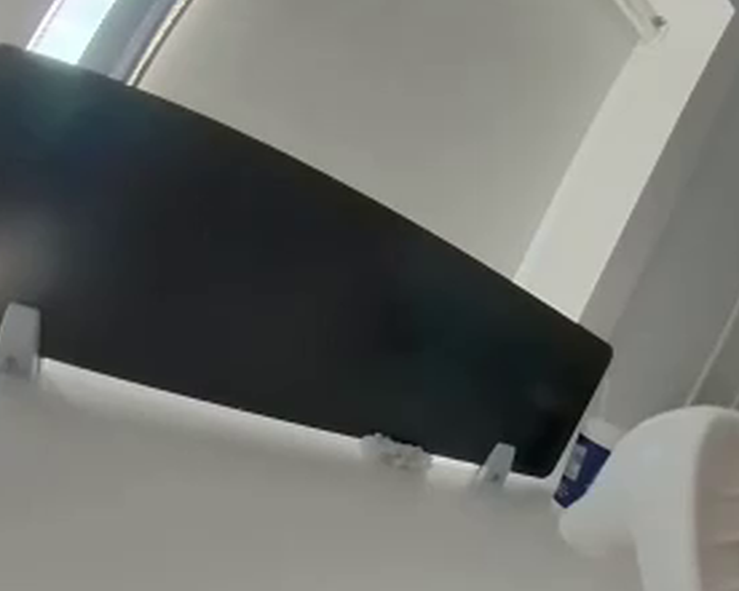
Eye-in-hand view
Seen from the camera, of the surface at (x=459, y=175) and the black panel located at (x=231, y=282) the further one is the surface at (x=459, y=175).
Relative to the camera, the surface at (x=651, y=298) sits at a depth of 68.8cm.
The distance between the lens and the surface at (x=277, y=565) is 24.8cm.
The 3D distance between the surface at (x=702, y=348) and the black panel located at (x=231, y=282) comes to 100.1cm.
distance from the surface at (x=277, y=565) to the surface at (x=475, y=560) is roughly 18.0cm
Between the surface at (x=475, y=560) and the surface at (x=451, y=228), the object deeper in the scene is the surface at (x=451, y=228).
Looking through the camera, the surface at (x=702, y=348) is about 77.3cm away.
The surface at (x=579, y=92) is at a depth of 76.5cm.
